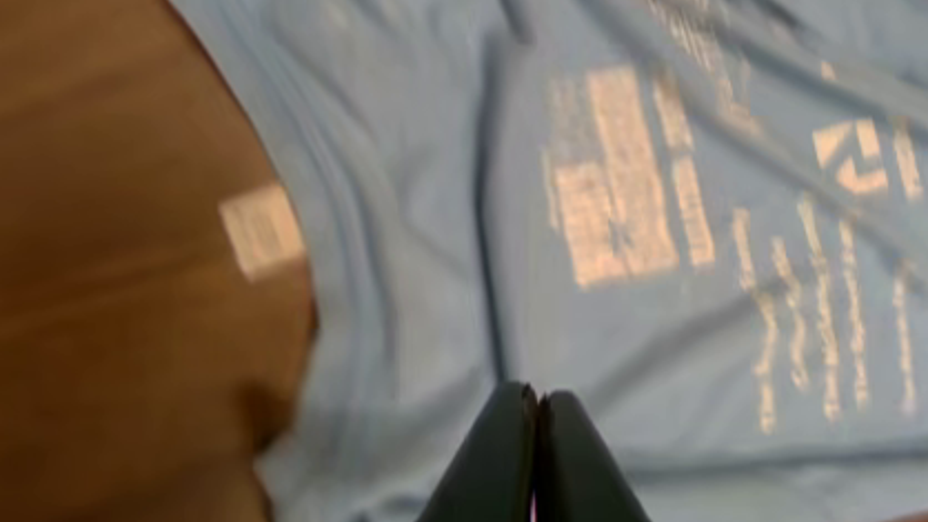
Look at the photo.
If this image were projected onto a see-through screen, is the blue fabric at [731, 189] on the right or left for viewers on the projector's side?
Right
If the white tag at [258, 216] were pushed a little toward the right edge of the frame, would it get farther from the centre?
No
